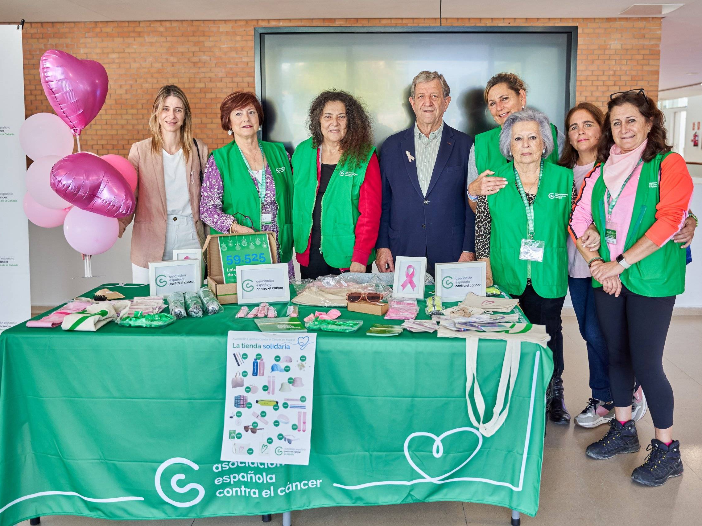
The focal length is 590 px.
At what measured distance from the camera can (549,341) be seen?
2.77 m

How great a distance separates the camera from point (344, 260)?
3206 mm

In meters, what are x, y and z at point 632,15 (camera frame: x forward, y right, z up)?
(6.33, 3.05, 2.68)

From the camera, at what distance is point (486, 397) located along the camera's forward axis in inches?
81.4

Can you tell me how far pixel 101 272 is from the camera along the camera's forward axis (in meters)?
5.62

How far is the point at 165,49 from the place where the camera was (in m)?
6.86

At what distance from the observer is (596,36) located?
6.51m

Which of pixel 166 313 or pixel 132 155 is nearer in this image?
pixel 166 313

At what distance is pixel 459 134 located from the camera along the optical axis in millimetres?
3120

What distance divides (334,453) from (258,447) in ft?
0.90

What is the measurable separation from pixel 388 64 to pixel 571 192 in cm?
178

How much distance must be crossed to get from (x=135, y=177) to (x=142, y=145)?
0.60 feet

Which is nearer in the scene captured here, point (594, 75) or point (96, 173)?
point (96, 173)

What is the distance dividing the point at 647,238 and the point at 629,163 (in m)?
0.33

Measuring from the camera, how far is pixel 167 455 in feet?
7.02

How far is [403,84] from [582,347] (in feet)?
7.92

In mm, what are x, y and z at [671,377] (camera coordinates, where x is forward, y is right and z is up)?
(3883, 2128, -761)

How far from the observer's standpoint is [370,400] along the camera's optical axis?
6.86 feet

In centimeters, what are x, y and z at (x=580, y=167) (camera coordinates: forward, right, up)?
(292, 114, 47)

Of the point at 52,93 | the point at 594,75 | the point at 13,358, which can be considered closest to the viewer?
the point at 13,358

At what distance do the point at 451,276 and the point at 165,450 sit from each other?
130 cm

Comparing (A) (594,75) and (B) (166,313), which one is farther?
(A) (594,75)

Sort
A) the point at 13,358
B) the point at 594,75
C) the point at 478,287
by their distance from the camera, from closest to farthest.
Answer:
the point at 13,358 → the point at 478,287 → the point at 594,75
